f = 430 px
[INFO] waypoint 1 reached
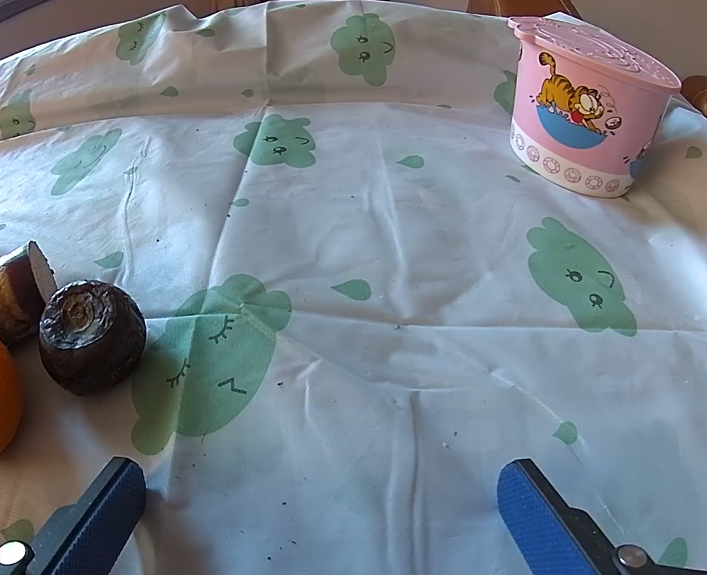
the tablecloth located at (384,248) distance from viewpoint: 0.17 metres.
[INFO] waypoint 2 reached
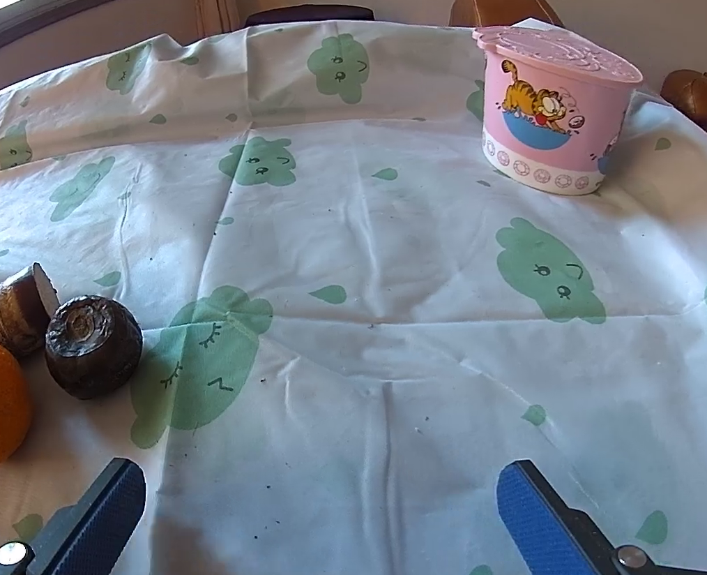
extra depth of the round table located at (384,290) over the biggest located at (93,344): 0.04 metres.
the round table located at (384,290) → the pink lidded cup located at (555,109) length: 0.14 metres.
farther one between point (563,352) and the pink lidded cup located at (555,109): The pink lidded cup located at (555,109).
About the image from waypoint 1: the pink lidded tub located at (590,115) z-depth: 0.18 metres.
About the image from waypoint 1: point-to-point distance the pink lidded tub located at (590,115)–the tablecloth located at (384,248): 0.13 metres.
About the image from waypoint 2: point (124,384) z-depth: 0.13 metres.
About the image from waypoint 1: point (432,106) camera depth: 0.27 metres.
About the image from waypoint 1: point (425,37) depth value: 0.27 metres.
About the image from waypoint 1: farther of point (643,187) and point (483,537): Point (643,187).
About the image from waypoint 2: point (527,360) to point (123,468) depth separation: 0.06 metres.
